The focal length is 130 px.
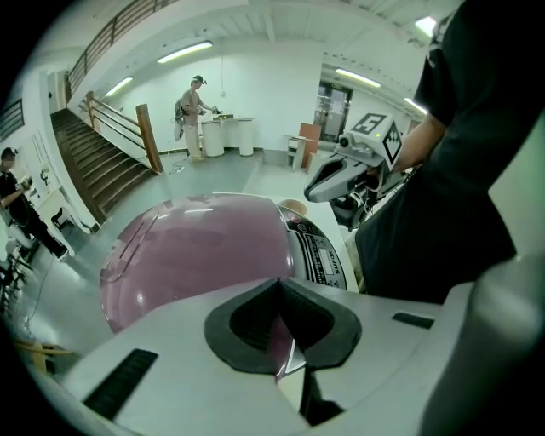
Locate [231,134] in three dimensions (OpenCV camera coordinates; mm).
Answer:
(-1029, -1883, 2596)

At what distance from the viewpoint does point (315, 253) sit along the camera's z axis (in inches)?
6.13

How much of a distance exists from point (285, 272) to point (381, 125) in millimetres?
247

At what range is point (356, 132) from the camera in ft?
0.571

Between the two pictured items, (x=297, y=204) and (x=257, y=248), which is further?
(x=297, y=204)

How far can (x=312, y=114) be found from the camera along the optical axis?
223.8 centimetres

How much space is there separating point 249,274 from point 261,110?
309.0 centimetres

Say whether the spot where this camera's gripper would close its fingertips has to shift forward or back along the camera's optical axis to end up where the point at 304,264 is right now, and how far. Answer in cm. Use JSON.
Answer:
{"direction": "forward", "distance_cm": 2.7}

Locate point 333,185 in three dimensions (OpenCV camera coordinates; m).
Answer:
(0.086, -0.046, 0.179)

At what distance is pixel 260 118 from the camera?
2333mm

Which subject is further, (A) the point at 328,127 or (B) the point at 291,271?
(A) the point at 328,127

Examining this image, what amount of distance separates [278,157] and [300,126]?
2.787ft

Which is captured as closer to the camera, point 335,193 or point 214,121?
point 335,193

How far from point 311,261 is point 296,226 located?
0.182 feet

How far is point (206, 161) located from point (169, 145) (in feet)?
5.551

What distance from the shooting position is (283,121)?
2.368 meters

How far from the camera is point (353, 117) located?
3428 millimetres

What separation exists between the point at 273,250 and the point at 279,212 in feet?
0.208

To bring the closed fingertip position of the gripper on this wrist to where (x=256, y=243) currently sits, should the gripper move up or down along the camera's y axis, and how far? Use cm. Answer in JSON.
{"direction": "up", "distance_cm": 2.4}

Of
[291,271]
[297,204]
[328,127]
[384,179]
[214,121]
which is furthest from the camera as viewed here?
[328,127]

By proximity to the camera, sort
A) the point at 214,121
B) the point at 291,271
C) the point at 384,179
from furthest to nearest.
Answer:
1. the point at 214,121
2. the point at 384,179
3. the point at 291,271

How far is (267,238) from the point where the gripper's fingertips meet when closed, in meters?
0.046

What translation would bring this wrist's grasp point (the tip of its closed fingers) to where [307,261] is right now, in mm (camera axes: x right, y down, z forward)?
(29, 0, 31)

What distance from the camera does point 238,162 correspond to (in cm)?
225.8

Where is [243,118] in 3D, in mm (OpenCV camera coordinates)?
(-610, -1830, 2031)

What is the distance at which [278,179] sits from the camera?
7.688 feet

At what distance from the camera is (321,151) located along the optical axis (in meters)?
4.177
